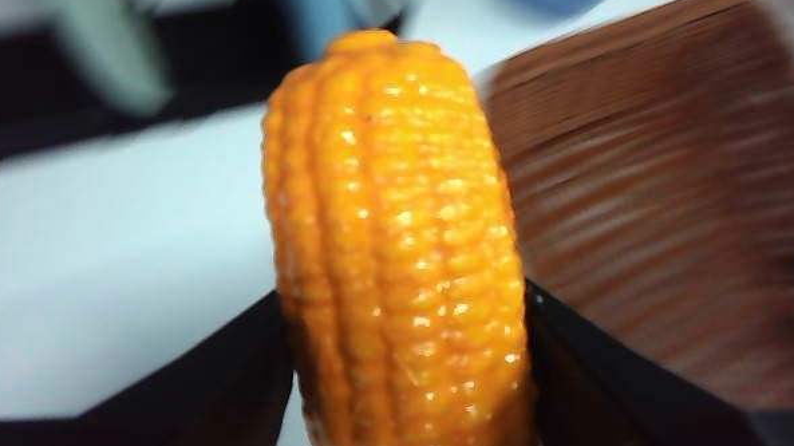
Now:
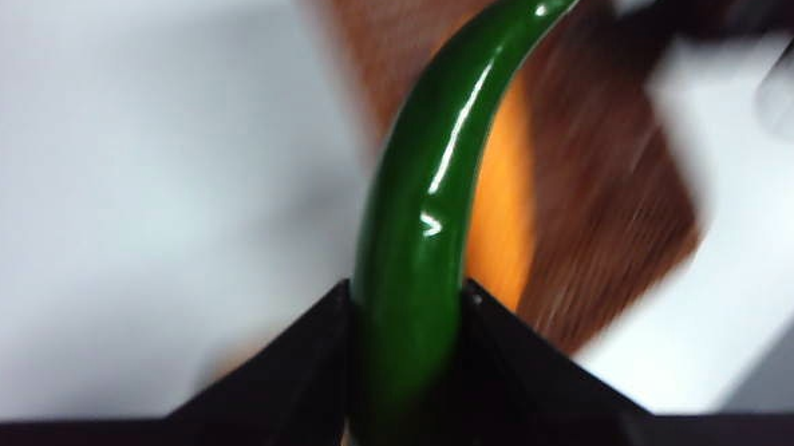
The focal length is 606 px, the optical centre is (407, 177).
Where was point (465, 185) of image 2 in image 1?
moved
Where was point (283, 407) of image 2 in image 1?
on the gripper
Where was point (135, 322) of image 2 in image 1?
out of view
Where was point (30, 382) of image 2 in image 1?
out of view
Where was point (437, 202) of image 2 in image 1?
moved
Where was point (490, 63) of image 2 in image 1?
moved
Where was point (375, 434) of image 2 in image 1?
moved
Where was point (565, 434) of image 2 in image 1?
on the gripper
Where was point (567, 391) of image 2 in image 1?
on the gripper
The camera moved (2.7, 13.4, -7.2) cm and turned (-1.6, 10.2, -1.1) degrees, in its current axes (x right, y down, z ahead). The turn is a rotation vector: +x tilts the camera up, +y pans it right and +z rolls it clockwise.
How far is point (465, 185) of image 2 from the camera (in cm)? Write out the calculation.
Match in image 1: it moved, so can't triangulate
Depth ≈ 10.9 cm
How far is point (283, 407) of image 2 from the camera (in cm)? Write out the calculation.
Match in image 1: it moves with the camera, so can't triangulate
Depth ≈ 8.1 cm
